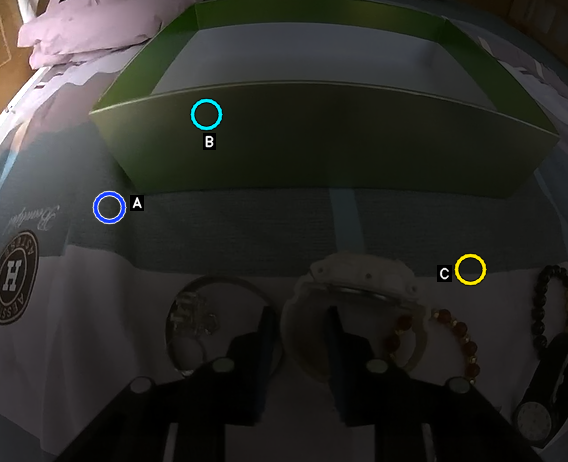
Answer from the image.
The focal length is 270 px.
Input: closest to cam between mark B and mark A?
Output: mark B
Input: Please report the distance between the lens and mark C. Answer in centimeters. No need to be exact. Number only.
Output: 13
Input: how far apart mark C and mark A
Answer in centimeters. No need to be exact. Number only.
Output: 22
